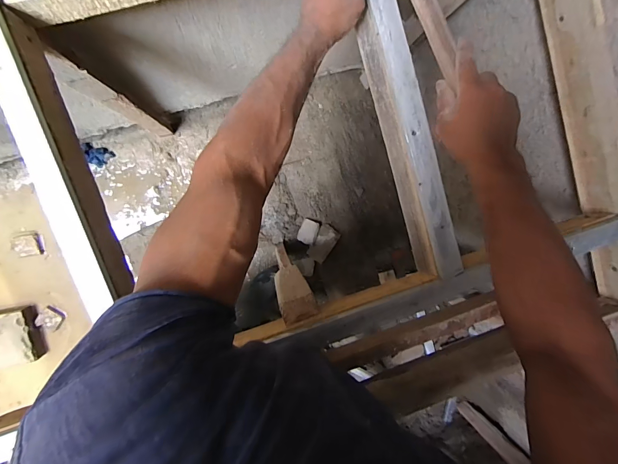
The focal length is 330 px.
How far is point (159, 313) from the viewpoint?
21.3 centimetres

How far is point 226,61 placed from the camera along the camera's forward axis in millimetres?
862

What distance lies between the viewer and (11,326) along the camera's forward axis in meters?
1.244

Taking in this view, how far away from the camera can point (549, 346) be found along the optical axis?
0.329 meters

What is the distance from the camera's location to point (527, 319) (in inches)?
13.85

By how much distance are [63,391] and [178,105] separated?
1.074m

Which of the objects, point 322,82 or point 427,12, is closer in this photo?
point 427,12

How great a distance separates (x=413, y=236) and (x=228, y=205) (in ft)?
1.167

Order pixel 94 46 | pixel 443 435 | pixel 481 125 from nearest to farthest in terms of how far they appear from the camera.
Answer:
pixel 481 125 → pixel 94 46 → pixel 443 435

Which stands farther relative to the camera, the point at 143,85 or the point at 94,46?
the point at 143,85

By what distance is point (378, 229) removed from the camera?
136.4 centimetres

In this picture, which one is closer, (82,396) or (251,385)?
(82,396)

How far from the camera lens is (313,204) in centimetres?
134.7

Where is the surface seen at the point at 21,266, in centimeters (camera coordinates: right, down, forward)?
(-110.9, 13.1, 128.5)

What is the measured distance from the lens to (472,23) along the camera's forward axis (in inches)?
30.62

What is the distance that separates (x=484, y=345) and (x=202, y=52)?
0.866 m

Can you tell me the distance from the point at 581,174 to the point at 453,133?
35.6cm

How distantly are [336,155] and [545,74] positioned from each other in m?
0.755

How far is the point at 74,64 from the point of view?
0.569 metres

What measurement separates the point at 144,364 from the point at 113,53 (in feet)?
2.487

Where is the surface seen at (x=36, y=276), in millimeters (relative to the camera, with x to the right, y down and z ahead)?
(-1094, 180, 1339)

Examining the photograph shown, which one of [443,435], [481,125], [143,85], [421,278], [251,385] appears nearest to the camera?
[251,385]

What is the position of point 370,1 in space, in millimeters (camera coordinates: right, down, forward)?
(85, -315, 455)
